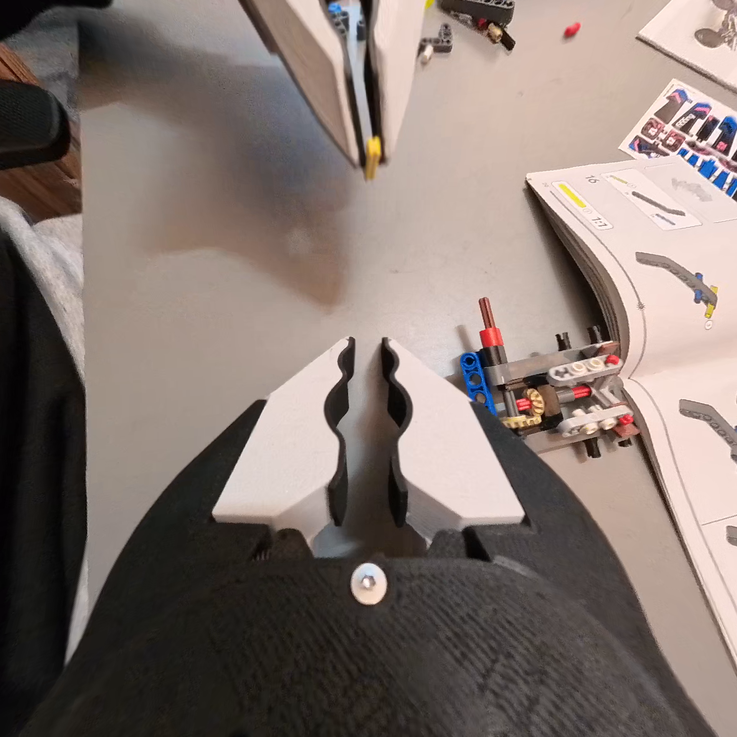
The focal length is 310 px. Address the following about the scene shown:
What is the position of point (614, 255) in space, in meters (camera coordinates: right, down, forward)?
(0.120, -0.055, 0.150)

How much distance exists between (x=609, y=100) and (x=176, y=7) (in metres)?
0.31

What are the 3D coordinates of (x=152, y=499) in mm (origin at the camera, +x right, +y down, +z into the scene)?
(-93, 56, 133)

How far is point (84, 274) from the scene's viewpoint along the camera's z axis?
0.16 meters

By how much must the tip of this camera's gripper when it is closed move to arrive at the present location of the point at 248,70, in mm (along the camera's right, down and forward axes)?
(-80, -182, 52)

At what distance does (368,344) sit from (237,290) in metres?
0.07

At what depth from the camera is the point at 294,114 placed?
196mm

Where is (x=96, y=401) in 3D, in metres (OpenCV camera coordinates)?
(-0.126, 0.015, 0.143)

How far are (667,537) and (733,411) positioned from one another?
0.07 m

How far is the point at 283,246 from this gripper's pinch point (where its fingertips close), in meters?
0.07

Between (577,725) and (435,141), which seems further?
(435,141)

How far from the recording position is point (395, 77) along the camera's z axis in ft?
0.30

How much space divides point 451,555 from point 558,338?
4.89 inches

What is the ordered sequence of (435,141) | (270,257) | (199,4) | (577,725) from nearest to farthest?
(577,725), (270,257), (435,141), (199,4)

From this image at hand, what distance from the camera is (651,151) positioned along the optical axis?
0.20 m

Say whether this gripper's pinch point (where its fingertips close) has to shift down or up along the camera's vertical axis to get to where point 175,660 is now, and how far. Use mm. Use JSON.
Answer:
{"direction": "down", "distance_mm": 54}

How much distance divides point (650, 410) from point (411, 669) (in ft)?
0.54

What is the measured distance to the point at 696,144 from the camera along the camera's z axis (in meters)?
0.20

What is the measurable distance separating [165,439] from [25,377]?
0.09 metres

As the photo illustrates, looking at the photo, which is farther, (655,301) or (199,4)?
(199,4)

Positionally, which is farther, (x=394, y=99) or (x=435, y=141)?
(x=435, y=141)

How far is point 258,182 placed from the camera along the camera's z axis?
0.18 m

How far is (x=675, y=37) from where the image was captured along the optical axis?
0.740 ft

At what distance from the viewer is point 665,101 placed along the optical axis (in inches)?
8.26

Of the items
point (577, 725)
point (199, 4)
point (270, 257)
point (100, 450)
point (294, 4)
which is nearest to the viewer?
point (577, 725)

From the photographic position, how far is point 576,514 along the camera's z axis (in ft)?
0.21

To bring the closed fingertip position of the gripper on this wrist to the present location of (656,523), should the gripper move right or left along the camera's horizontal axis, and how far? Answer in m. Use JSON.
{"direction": "right", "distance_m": 0.129}
